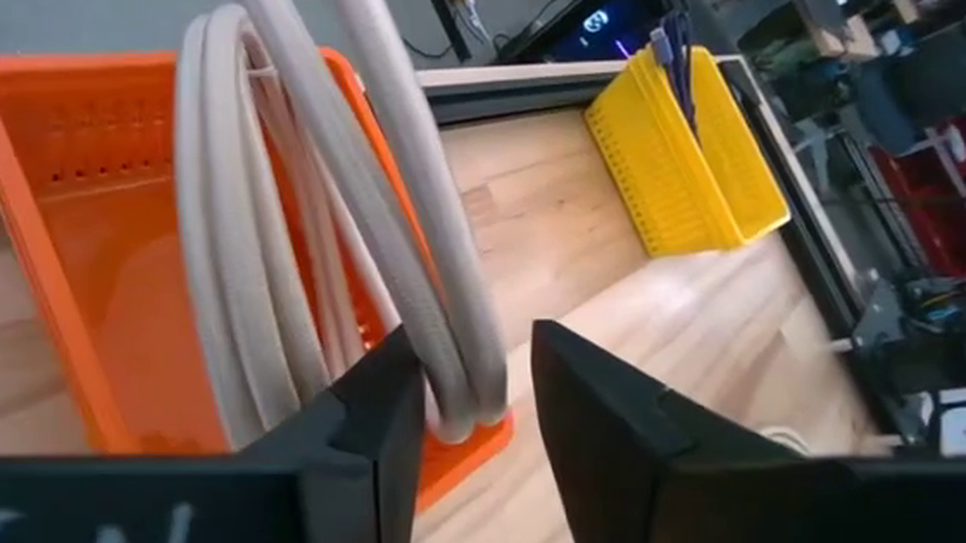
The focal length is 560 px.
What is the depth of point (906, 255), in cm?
364.3
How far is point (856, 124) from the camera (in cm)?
343.9
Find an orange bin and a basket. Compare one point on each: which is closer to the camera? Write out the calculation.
Orange bin: pixel (66, 114), depth ~ 15.5 cm
Basket: pixel (697, 185), depth ~ 37.5 cm
Comparison: 15.5 < 37.5
Closer to the camera: orange bin
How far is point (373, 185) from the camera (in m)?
0.088
